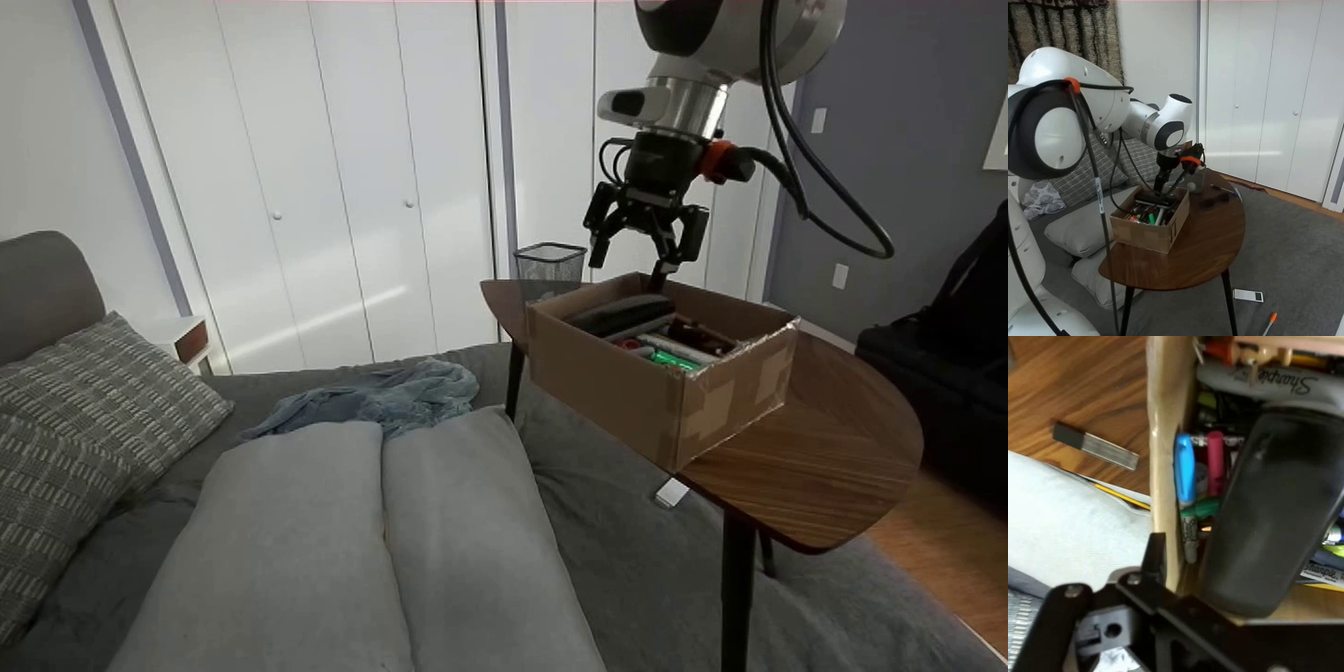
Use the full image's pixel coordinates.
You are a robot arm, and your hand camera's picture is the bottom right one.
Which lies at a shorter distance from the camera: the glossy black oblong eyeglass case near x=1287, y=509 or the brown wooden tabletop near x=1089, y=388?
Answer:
the glossy black oblong eyeglass case
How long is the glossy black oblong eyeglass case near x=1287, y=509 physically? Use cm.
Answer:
13.3 centimetres
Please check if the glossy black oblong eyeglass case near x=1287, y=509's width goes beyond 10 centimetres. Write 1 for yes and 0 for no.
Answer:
0
